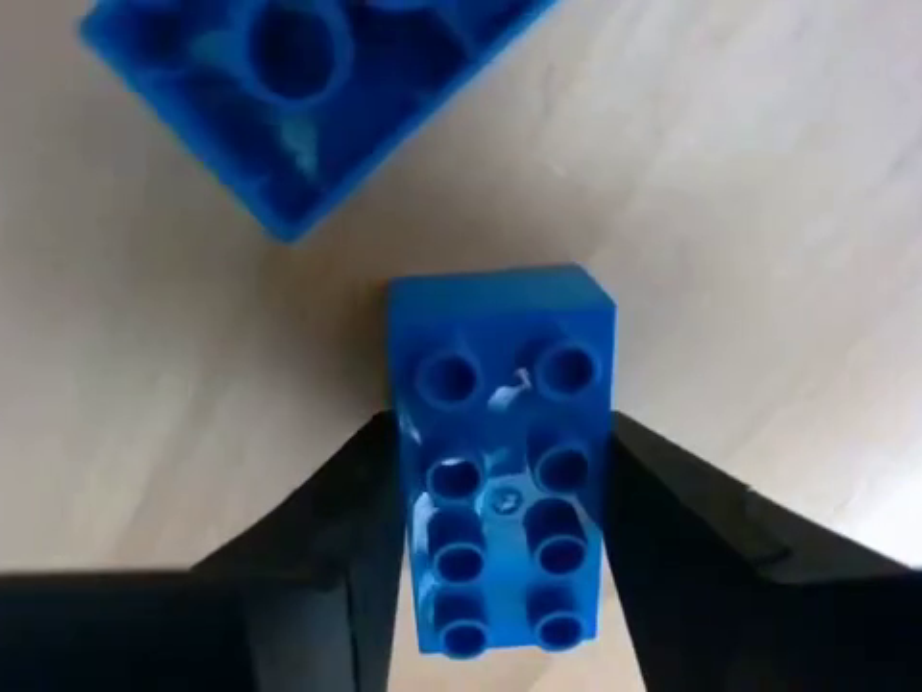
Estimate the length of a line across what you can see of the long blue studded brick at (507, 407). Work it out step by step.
Actual span ~ 6.3 cm
Edge pixels: (497, 273), (525, 645)
Span in pixels = sqrt((525 - 497)**2 + (645 - 273)**2) = 373 px
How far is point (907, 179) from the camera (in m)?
0.101
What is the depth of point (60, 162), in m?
0.092
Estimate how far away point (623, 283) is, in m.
0.105
